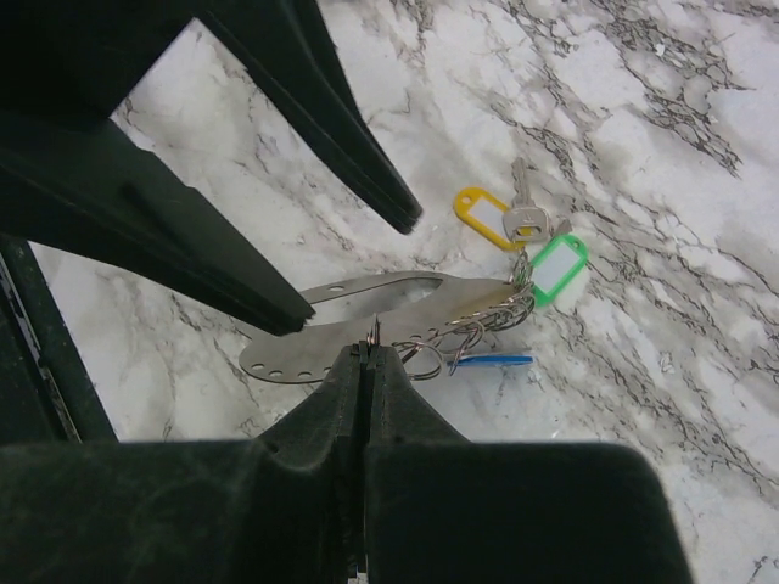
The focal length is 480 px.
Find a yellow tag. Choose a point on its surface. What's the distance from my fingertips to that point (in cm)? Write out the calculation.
Where the fingertips would meet: pixel (374, 358), depth ≈ 14.9 cm
Yellow tag: pixel (477, 207), depth ≈ 27.8 cm
Ahead = object depth - fingertip depth = 27.8 - 14.9 = 12.9 cm
Right of the fingertips ≈ 5.5 cm
Down from the fingertips ≈ -7.1 cm
Total distance = sqrt(ahead^2 + right^2 + down^2) = sqrt(12.9^2 + 5.5^2 + (-7.1)^2) = 15.7 cm
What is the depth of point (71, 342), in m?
0.289
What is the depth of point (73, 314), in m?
0.291
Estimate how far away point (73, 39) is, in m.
0.106
